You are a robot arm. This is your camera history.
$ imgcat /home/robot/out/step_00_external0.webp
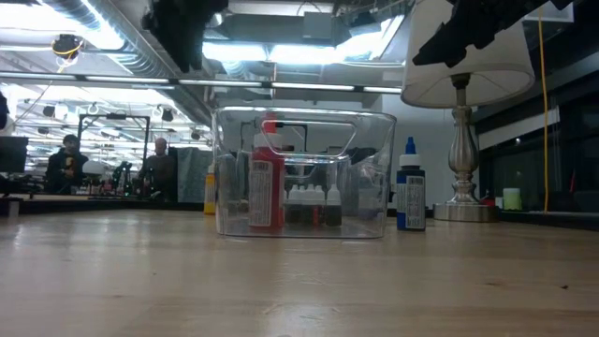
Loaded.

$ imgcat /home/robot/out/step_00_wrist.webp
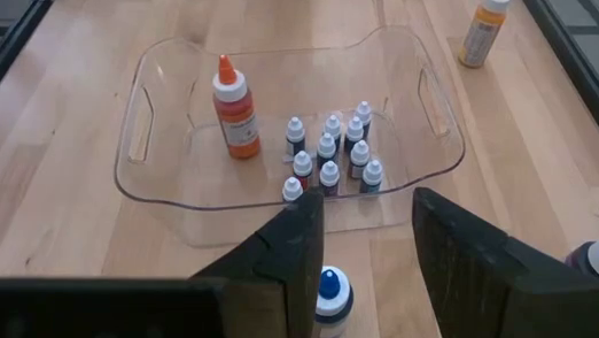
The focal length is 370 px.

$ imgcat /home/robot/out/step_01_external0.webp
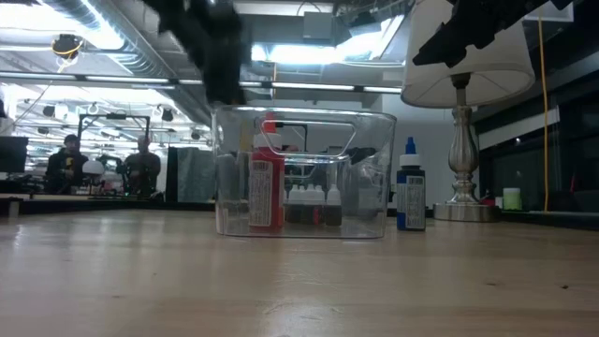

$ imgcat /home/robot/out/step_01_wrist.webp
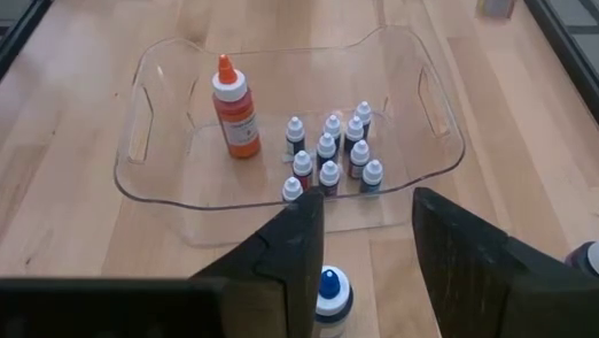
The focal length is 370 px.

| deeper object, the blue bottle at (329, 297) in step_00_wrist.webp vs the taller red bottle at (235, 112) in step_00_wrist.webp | The taller red bottle |
